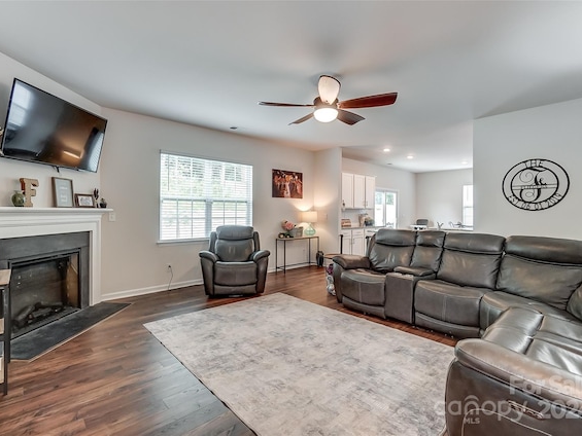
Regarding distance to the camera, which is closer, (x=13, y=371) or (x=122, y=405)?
(x=122, y=405)

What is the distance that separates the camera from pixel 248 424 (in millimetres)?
1695

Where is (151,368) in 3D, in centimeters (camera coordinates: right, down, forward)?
(-112, 121, 229)

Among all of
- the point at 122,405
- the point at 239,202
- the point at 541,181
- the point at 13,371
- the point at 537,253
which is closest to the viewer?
the point at 122,405

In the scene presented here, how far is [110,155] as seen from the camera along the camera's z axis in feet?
13.2

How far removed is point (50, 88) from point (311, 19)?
3.01 m

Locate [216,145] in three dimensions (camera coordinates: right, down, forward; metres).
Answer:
(-1.33, -1.30, 5.11)

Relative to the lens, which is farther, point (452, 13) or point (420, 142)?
point (420, 142)

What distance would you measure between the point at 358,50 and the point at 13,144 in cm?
330

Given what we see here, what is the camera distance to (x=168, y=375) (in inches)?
86.6

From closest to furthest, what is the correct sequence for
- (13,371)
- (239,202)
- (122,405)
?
(122,405), (13,371), (239,202)

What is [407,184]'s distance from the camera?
392 inches

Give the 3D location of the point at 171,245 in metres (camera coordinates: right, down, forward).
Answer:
(-1.95, 0.44, 4.63)

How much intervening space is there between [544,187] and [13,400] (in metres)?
5.92

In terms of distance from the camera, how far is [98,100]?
3.69 metres

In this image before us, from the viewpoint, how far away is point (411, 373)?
2.24m

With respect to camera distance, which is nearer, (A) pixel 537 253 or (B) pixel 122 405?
(B) pixel 122 405

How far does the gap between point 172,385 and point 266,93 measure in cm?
310

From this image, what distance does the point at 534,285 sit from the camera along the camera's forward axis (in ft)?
9.07

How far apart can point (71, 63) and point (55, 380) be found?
2847mm

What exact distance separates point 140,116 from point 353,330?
418 centimetres

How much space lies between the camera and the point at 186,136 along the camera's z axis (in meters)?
4.76

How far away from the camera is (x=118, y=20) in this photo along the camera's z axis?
7.04 ft
